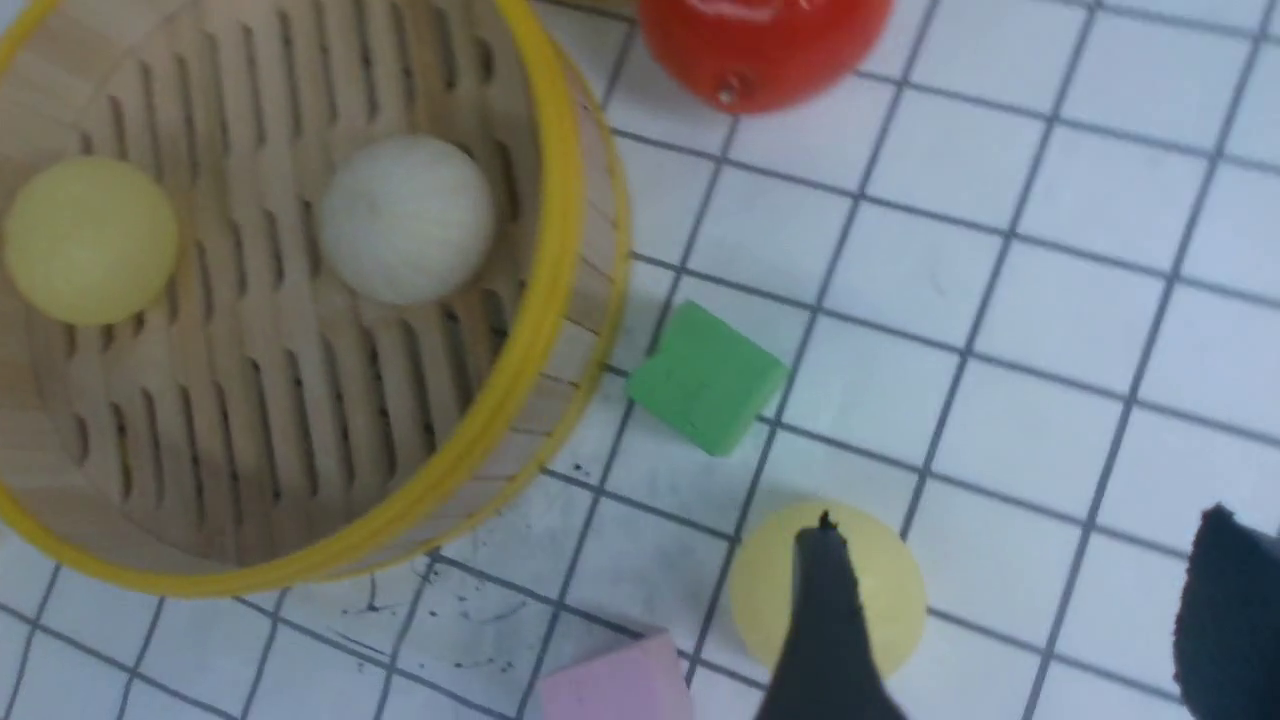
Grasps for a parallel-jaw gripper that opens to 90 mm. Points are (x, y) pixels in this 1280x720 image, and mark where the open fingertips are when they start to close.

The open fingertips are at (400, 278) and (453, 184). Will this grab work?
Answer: No

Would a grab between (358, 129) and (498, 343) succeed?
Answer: Yes

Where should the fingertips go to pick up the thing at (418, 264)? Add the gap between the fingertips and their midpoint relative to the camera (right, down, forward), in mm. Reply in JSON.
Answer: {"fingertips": [[365, 331], [487, 130]], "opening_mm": 75, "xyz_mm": [-74, -46, 288]}

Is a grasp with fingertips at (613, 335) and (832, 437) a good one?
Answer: No

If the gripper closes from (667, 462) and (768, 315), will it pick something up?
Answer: Yes

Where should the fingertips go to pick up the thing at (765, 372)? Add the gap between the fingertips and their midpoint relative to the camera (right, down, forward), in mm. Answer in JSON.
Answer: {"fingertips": [[667, 458], [764, 317]], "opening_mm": 54, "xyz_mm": [18, 4, 288]}

